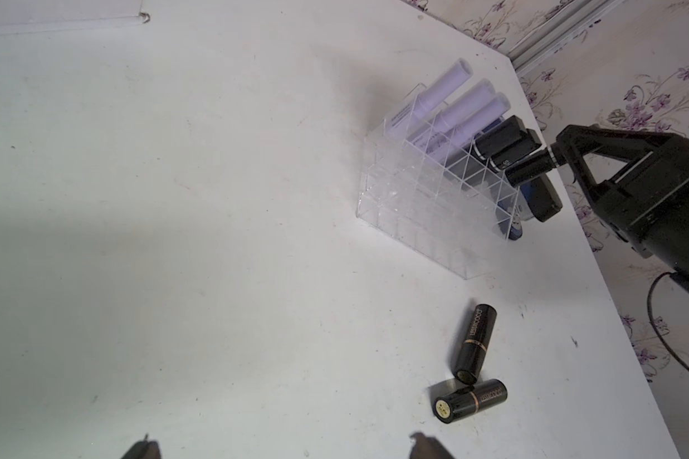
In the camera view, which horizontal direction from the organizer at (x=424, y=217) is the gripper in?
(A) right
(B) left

(B)

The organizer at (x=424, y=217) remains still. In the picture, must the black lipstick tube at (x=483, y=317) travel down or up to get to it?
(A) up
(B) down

(A)

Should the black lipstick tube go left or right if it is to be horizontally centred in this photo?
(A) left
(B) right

(A)

